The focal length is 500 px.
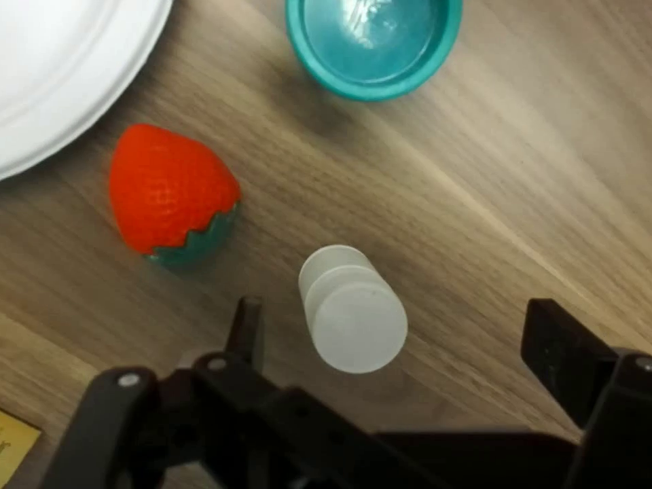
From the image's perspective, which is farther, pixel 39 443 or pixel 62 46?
pixel 39 443

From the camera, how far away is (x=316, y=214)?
0.687ft

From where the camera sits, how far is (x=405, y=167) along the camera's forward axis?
20.9cm

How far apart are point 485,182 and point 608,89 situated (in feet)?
0.202

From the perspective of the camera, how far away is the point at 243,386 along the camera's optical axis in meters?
0.105

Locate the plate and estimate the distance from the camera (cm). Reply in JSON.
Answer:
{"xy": [15, 80], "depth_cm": 18.0}

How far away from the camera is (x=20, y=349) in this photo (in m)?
0.207

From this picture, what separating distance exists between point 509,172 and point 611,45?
0.063 metres

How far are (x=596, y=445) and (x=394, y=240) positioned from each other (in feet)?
0.450

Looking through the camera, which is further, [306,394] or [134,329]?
[134,329]

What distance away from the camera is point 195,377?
0.359 feet

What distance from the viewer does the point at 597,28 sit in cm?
20.6

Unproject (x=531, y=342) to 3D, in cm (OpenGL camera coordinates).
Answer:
(6.5, -3.1, -16.0)

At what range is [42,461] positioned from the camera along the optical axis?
221 mm

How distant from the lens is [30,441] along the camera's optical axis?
20.7 centimetres

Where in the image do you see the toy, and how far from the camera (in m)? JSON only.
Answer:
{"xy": [170, 189], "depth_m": 0.161}

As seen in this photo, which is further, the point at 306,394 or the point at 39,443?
the point at 39,443

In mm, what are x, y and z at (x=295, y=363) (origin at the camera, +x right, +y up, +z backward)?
(-14, -54, -224)

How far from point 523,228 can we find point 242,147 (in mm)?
126
